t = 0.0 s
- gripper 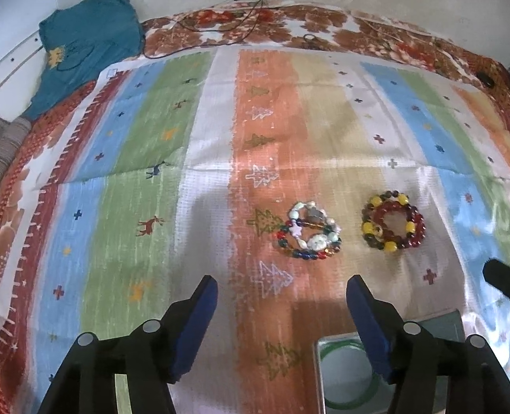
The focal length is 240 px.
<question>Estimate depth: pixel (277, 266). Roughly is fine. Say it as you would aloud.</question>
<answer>Twenty-five centimetres.</answer>
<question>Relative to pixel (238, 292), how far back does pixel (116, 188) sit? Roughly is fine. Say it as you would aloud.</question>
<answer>Eight centimetres.</answer>
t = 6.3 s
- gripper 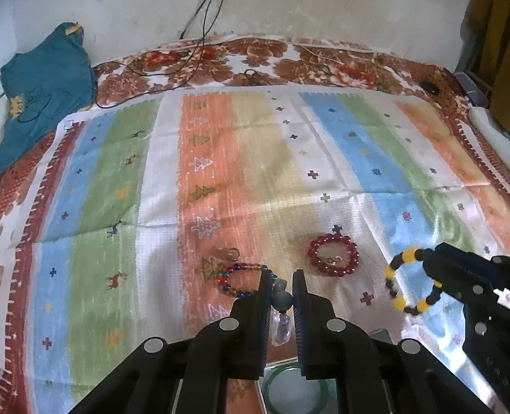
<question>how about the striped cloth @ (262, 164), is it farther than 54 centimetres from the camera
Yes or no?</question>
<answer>No.</answer>
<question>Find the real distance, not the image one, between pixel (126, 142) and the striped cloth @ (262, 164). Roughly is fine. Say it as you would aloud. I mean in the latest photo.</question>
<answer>Thirty centimetres.</answer>
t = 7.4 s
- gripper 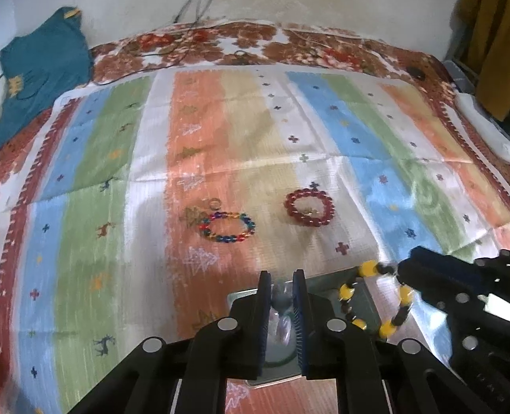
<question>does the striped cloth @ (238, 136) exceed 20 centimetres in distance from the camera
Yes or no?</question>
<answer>Yes.</answer>
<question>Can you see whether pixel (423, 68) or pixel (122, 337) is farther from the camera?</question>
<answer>Pixel (423, 68).</answer>
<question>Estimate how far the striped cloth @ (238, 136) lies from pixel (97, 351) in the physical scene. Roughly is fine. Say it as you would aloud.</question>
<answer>Forty-one centimetres.</answer>
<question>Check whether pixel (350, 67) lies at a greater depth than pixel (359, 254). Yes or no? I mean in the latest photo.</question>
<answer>Yes.</answer>
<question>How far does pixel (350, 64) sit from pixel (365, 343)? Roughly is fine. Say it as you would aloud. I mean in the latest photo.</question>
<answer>Ninety-four centimetres.</answer>
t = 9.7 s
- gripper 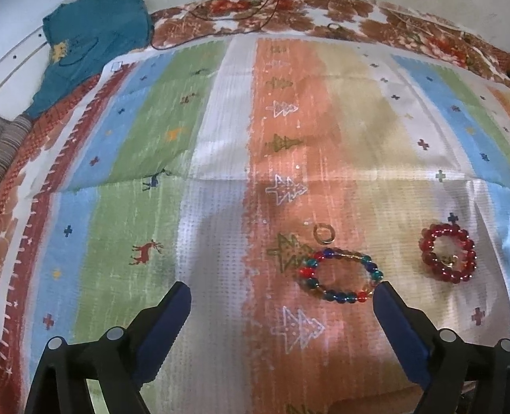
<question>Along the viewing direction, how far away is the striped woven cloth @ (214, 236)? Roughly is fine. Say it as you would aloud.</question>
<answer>Twenty-two centimetres.</answer>
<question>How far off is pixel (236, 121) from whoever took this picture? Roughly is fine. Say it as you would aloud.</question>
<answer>Thirty centimetres.</answer>
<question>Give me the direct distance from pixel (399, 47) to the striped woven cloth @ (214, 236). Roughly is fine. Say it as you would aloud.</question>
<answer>Sixty-seven centimetres.</answer>
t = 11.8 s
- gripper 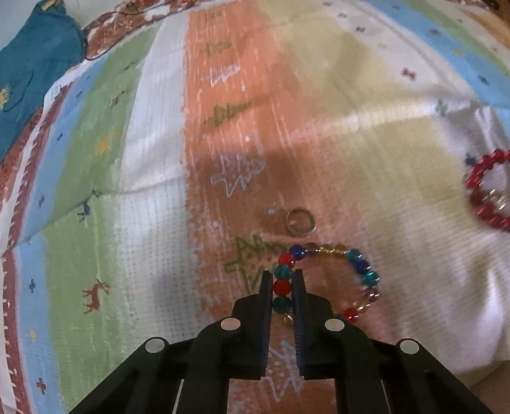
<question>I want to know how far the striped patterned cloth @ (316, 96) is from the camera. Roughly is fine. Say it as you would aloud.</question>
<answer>Nineteen centimetres.</answer>
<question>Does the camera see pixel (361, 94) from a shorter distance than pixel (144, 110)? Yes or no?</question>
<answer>Yes.</answer>
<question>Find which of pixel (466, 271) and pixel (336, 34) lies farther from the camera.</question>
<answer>Pixel (336, 34).</answer>
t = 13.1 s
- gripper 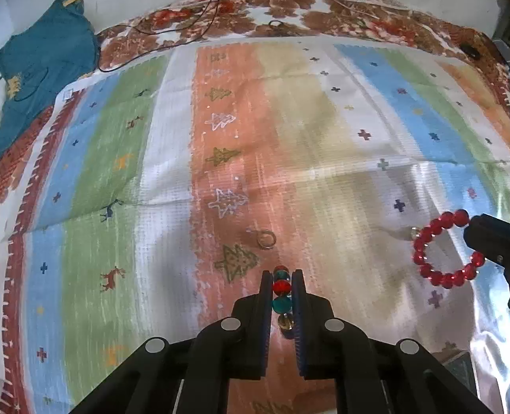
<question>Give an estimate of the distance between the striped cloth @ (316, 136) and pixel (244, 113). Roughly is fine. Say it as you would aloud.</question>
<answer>Eleven centimetres.</answer>
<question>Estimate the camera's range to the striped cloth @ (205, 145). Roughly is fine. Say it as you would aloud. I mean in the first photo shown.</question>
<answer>Thirty-four centimetres.</answer>
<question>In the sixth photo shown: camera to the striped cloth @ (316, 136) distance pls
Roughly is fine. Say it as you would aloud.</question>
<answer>Thirty centimetres.</answer>
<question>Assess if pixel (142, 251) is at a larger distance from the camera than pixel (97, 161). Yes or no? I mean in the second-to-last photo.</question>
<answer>No.</answer>
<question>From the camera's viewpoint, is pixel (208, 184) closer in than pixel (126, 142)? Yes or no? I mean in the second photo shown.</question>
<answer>Yes.</answer>
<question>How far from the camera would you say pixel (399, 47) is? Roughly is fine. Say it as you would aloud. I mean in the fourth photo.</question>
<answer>Forty-seven centimetres.</answer>
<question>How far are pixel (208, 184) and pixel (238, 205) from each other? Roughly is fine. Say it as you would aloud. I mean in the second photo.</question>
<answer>Seven centimetres.</answer>
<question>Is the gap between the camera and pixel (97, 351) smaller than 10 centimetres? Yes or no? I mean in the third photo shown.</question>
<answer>No.</answer>
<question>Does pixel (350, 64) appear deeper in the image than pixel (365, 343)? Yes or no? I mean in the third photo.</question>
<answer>Yes.</answer>
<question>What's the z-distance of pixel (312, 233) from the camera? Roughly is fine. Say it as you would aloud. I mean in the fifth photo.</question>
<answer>Fifteen centimetres.</answer>
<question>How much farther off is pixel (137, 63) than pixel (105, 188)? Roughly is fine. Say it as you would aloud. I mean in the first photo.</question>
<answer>Twenty-three centimetres.</answer>
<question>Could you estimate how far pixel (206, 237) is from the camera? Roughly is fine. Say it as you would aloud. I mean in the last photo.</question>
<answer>Twenty-four centimetres.</answer>
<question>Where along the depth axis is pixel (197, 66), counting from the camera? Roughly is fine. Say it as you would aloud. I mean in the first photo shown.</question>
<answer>Forty-eight centimetres.</answer>
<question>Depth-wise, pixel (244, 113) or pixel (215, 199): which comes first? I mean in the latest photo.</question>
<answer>Pixel (215, 199).</answer>
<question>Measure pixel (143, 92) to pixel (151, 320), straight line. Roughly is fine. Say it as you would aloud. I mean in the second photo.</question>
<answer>Sixty-three centimetres.</answer>
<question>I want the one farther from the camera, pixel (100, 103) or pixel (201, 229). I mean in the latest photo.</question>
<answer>Pixel (100, 103).</answer>
